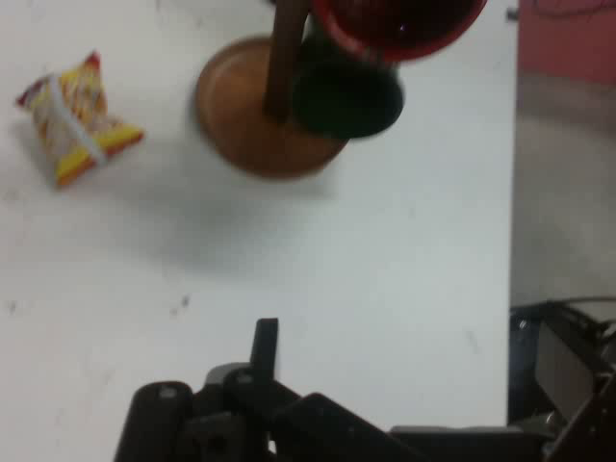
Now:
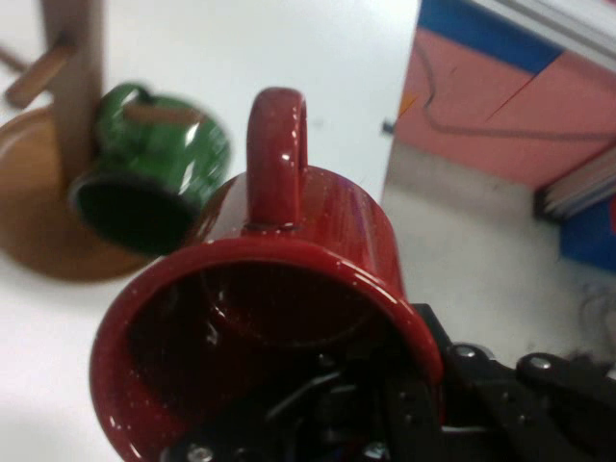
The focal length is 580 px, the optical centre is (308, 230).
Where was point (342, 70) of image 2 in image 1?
out of view
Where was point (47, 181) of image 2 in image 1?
[246, 103]
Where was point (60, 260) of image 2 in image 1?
[269, 160]
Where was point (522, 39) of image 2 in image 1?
out of view
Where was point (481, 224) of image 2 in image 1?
[591, 133]
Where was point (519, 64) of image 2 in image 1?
out of view
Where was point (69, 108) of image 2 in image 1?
[286, 14]
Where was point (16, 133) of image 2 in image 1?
[216, 69]
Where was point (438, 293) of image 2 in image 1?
[558, 204]
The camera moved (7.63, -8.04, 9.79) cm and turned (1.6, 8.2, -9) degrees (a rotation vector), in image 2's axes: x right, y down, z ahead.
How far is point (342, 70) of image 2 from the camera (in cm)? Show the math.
Match in image 1: out of view, so can't triangulate
Depth by eye ~ 58.4 cm
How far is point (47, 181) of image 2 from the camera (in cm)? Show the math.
Match in image 1: (246, 103)
Lens distortion: small
Without the rotation = (246, 103) rotated by (-1.6, -8.2, 9) degrees = (181, 102)
Parallax in x = 181 - 47 = 134 px
Pixels from centre = 181 - 308 = -127 px
Depth = (focal length * move right - pixels from centre * move ahead) / parallax = (580 * 7.63 - (-127) * 9.79) / 134 = (4425.4 - (-1243.33)) / 134 = 5668.73 / 134 = 42.3 cm
